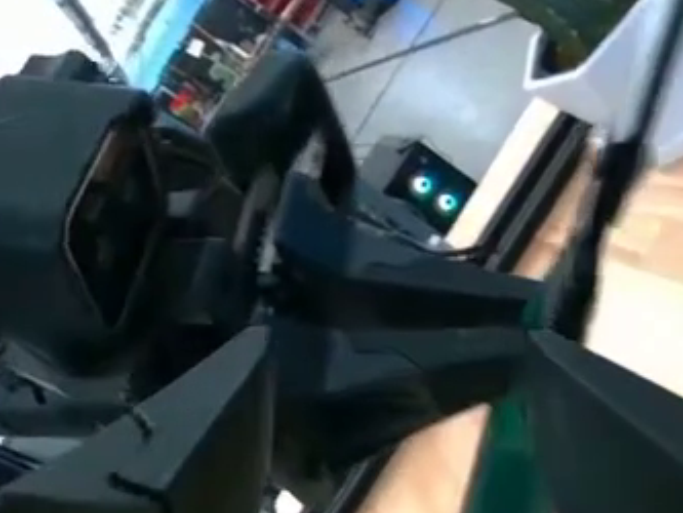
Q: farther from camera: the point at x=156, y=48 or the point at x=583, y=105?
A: The point at x=156, y=48, it's more distant.
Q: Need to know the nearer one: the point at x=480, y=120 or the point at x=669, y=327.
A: The closer one is the point at x=669, y=327.
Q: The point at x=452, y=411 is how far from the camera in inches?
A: The point at x=452, y=411 sits about 6.4 in away.
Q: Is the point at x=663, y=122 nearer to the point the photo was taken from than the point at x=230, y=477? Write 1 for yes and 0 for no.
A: 0
